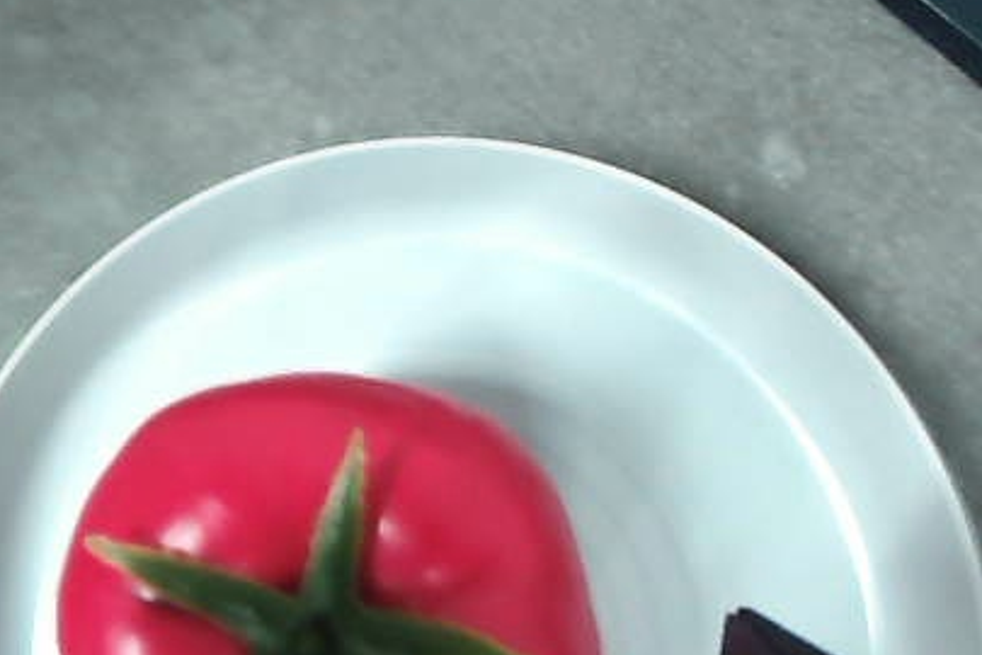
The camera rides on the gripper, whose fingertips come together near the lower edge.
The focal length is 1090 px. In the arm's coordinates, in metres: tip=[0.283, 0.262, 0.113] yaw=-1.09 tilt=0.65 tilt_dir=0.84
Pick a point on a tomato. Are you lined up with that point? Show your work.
Tomato: pixel (333, 631)
Going straight down, the gripper lands at: (388, 646)
Error right in the image ≈ -0.007 m
Error up in the image ≈ 0.001 m
Image right, in the arm's axes = (cos(yaw), sin(yaw)) = (cos(-1.09), sin(-1.09)) = (0.462, -0.887)
Image up, in the arm's axes = (-sin(yaw), cos(yaw)) = (0.887, 0.462)
Move = error right × image right + error up × image up = -0.007 × (0.462, -0.887) + 0.001 × (0.887, 0.462) = (-0.002, 0.007) m
New position = tip + move = (0.283, 0.262) + (-0.002, 0.007) = (0.281, 0.269) m
Distance to move = √((-0.002)² + 0.007²) = 0.007 m
Lined up (within 0.02 m)? 0.007 < 0.02, so yes
